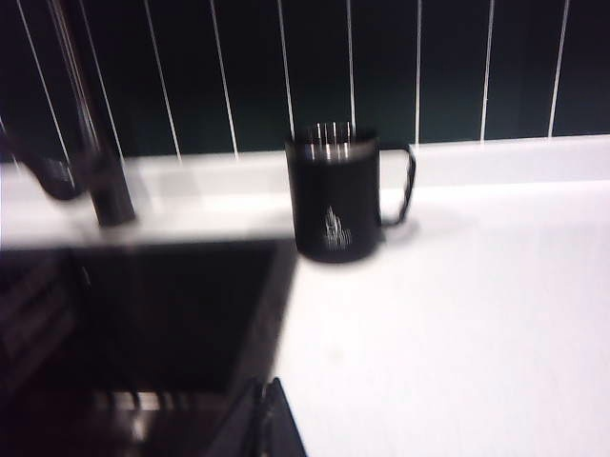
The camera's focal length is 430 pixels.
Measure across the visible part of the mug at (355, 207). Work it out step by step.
Real size ≈ 13.5 cm
Edges: (347, 122), (361, 257)
Size in the image = √((361 - 347)² + (257 - 122)²) = 136 px
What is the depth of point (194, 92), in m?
0.54
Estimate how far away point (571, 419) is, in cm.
23.1
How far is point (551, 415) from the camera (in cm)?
23.5
